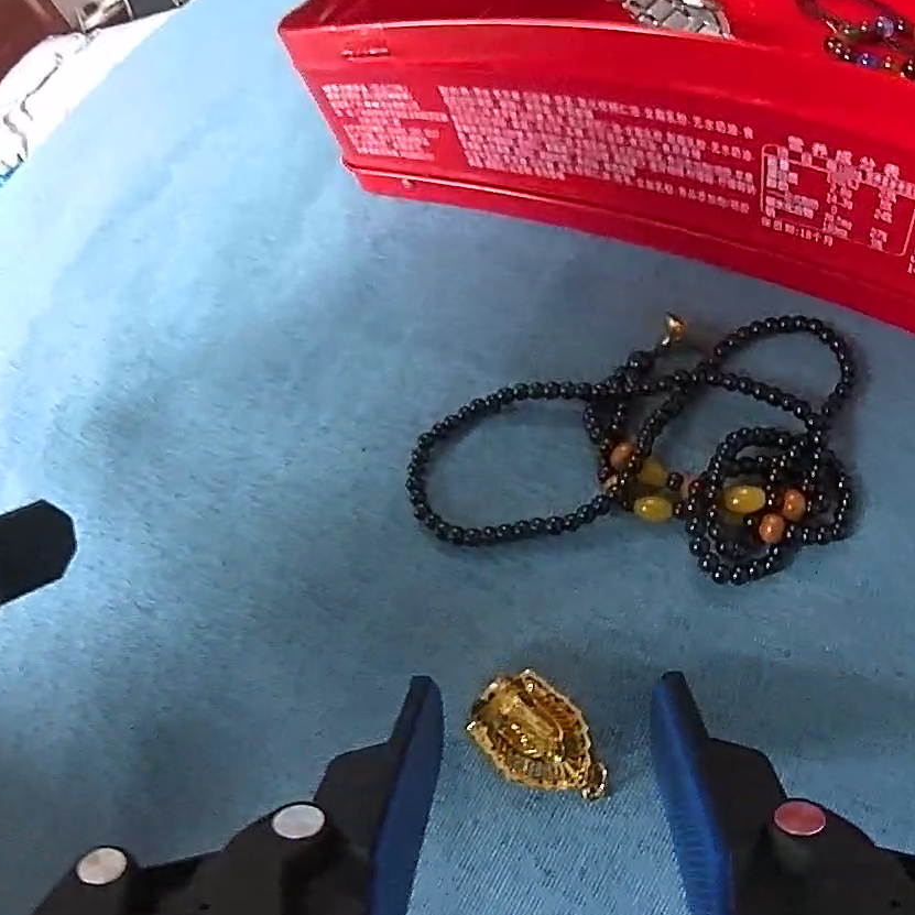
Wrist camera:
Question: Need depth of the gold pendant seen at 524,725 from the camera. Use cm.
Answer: Estimated at 12.0 centimetres.

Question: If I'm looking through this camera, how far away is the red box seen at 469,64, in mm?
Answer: I'd say 129 millimetres.

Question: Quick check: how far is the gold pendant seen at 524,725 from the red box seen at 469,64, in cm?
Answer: It comes to 14.3 centimetres.

